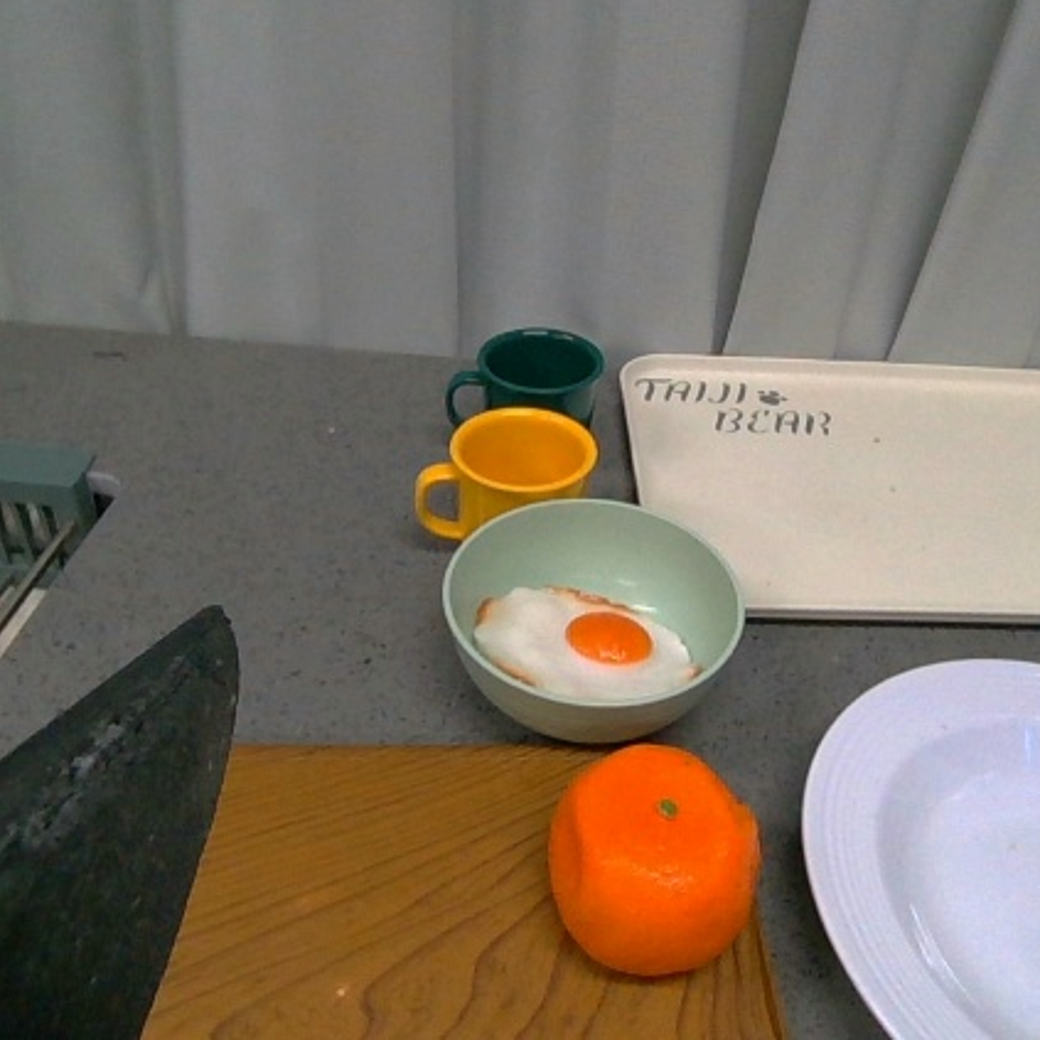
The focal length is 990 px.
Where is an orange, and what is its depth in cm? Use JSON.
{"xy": [652, 837], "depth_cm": 32.1}
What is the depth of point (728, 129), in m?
0.624
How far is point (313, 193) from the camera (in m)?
0.669
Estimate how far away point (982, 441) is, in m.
0.667
